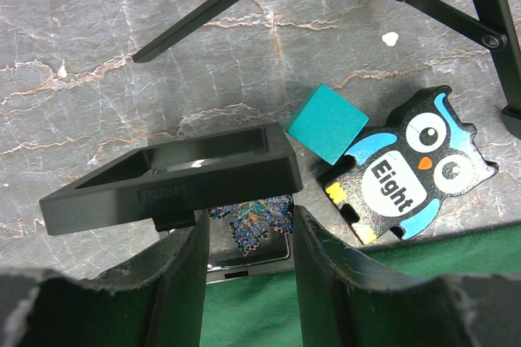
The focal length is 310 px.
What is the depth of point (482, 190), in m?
0.157
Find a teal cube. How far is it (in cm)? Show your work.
Location: (327, 122)
Endpoints: (301, 104), (351, 142)
Size in pixels = sqrt((351 - 301)**2 + (142 - 104)**2) = 63 px
True size ~ 2.6 cm
Distance from the camera = focal length * true size / size in pixels = 310 * 2.6 / 63 = 12.8 cm
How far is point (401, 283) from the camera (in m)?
0.063
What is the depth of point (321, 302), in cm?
8.9
